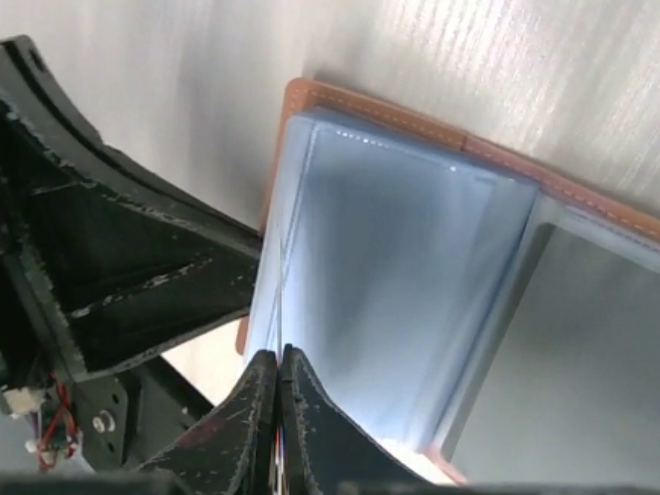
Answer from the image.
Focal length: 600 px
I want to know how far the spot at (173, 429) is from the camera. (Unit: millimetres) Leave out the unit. 306
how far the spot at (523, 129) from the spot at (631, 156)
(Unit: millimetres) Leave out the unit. 27
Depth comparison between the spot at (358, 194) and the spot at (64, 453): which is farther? spot at (64, 453)
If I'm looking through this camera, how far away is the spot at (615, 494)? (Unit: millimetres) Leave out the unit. 34
